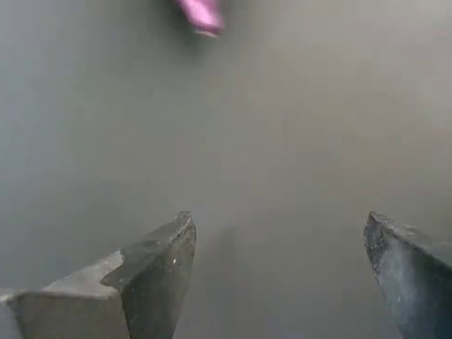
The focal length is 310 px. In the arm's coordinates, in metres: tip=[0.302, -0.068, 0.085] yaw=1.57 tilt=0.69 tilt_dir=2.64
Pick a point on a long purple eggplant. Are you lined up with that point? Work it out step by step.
Long purple eggplant: at (206, 23)
Going straight down, the gripper lands at: (215, 235)
Offset right in the image ≈ -0.017 m
Offset up in the image ≈ 0.133 m
Image right, in the arm's axes = (cos(yaw), sin(yaw)) = (cos(1.57), sin(1.57)) = (0.001, 1.000)
Image up, in the arm's axes = (-sin(yaw), cos(yaw)) = (-1.000, 0.001)
Move = offset right × image right + offset up × image up = -0.017 × (0.001, 1.000) + 0.133 × (-1.000, 0.001) = (-0.133, -0.017) m
Goal = tip + move = (0.302, -0.068) + (-0.133, -0.017) = (0.169, -0.085) m
Distance to move = √((-0.133)² + (-0.017)²) = 0.134 m
Lined up (within 0.02 m)? 0.134 ≥ 0.02, so no
